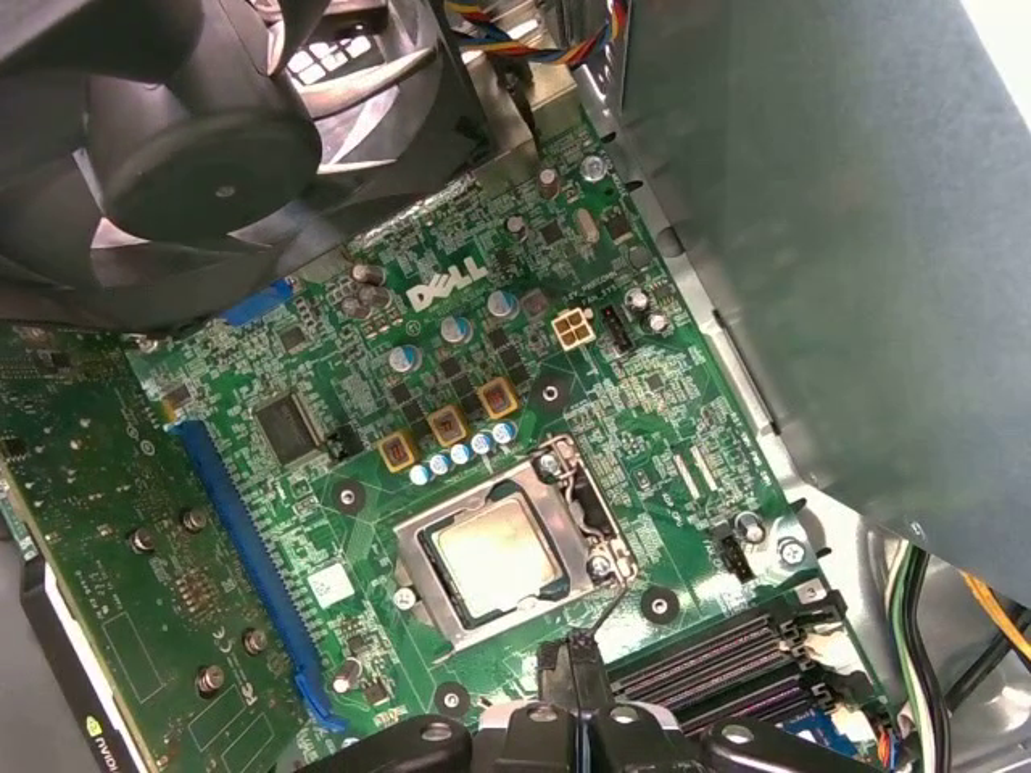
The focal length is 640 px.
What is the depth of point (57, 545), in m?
0.147
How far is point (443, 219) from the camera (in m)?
0.203
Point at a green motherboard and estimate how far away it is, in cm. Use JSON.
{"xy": [474, 427], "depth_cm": 20.2}
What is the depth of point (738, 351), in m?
0.199
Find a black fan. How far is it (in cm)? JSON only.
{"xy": [181, 169], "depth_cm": 9.8}
